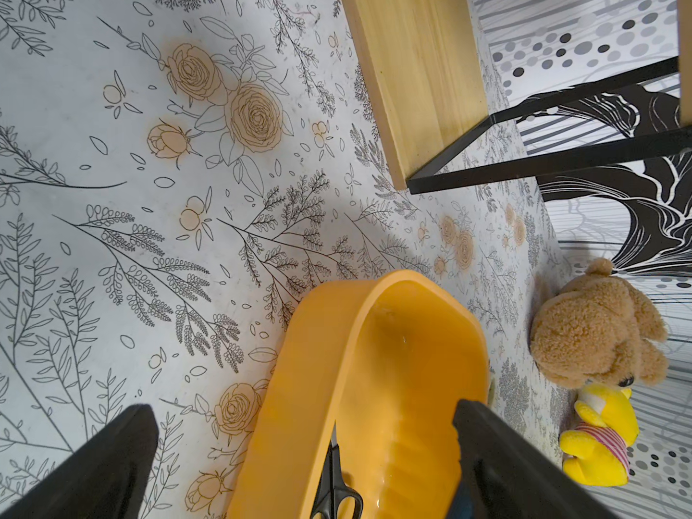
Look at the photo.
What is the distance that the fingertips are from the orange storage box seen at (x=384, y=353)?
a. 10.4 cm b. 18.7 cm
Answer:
b
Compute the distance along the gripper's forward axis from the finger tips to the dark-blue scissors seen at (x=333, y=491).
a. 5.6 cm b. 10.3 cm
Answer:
a
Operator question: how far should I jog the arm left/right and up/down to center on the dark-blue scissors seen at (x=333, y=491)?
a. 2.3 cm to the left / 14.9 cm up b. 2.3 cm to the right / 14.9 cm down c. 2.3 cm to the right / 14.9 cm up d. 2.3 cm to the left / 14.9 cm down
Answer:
b
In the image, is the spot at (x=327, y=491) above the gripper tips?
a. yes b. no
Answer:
b
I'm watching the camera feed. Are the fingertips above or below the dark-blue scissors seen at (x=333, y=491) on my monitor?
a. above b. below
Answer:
a
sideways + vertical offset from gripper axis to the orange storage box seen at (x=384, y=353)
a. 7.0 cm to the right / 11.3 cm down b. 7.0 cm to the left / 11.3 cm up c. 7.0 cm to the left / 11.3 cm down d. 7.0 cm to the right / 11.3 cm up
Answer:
a
